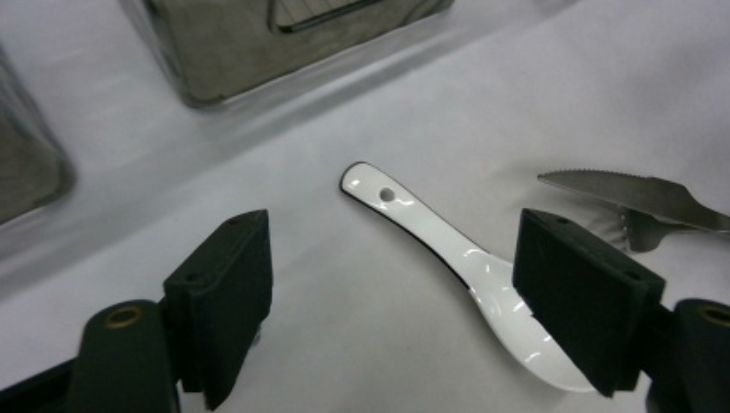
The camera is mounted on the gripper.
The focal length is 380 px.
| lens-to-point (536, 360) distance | 0.160 metres |
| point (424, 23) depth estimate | 0.195 metres |
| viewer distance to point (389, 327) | 0.152 metres |
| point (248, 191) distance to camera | 0.150 metres |
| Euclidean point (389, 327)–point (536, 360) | 0.066 metres |
